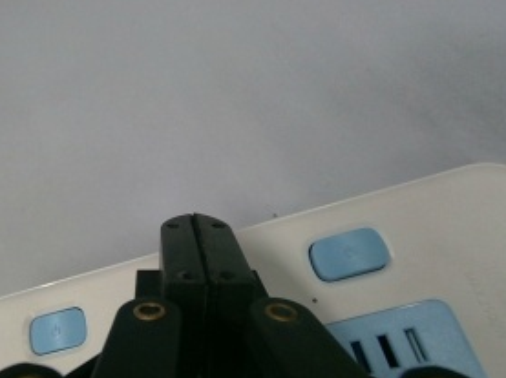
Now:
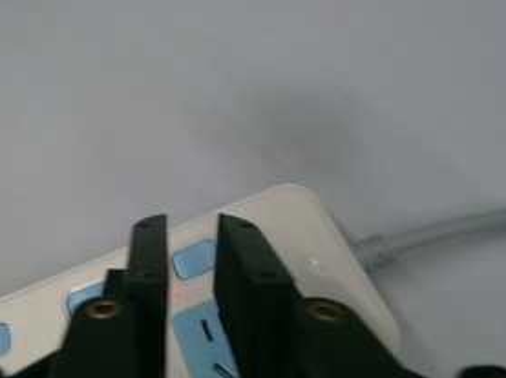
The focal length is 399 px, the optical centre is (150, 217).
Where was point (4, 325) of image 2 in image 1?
[78, 310]
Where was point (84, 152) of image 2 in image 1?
[181, 105]
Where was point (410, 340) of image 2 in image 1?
out of view
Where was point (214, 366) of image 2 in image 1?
out of view
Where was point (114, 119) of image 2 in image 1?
[220, 67]
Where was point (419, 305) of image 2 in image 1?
out of view
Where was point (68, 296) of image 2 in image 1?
hidden
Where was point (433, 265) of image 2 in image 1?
out of view
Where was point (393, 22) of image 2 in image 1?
out of view
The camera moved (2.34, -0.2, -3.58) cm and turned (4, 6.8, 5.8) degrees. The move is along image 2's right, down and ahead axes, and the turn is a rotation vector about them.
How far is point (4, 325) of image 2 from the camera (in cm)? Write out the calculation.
Same point in image 1: (78, 310)
Lens distortion: small
Corrected for the turn = (78, 310) rotated by (-4, -6.8, -5.8) degrees = (38, 353)
Disparity in x = 38 - 4 = 34 px
Pixels from centre = 38 - 150 = -112 px
Depth = (focal length * move right - pixels from centre * move ahead) / disparity = (399 * 2.34 - (-112) * (-3.58)) / 34 = (933.66 - 400.96) / 34 = 532.7 / 34 = 15.7 cm
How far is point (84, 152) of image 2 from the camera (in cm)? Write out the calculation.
Same point in image 1: (181, 105)
Lens distortion: small
Corrected for the turn = (181, 105) rotated by (-4, -6.8, -5.8) degrees = (124, 134)
Disparity in x = 124 - 84 = 40 px
Pixels from centre = 124 - 150 = -26 px
Depth = (focal length * move right - pixels from centre * move ahead) / disparity = (399 * 2.34 - (-26) * (-3.58)) / 40 = (933.66 - 93.08) / 40 = 840.58 / 40 = 21.0 cm
